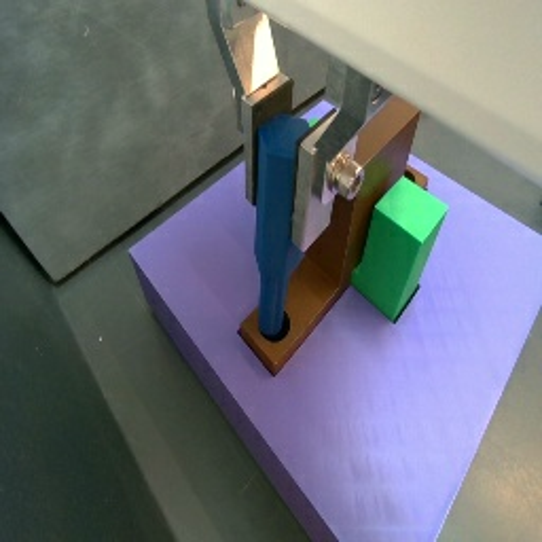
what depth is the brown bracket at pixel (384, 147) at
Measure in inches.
approx. 7 in
